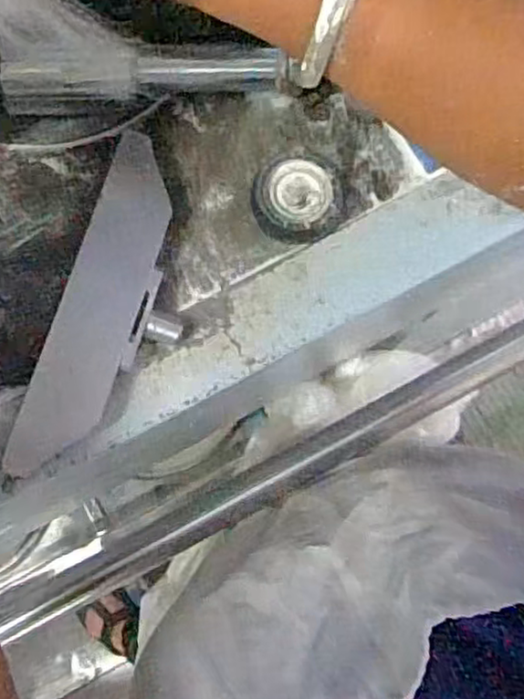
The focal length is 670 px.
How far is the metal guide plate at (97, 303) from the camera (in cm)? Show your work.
Endpoints: (147, 136), (20, 479)
Physical size: about 19.7 cm
Size in pixels = sqrt((147 - 20)^2 + (479 - 136)^2) = 366 px
Distance = focal length * physical size / size in pixels = 670 * 19.7 / 366 = 36.1 cm
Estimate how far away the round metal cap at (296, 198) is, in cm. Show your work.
Endpoints: (251, 198), (341, 198)
Physical size: about 5.0 cm
Size in pixels = 341 - 251 = 90 px
Distance = focal length * physical size / size in pixels = 670 * 5.0 / 90 = 37.2 cm
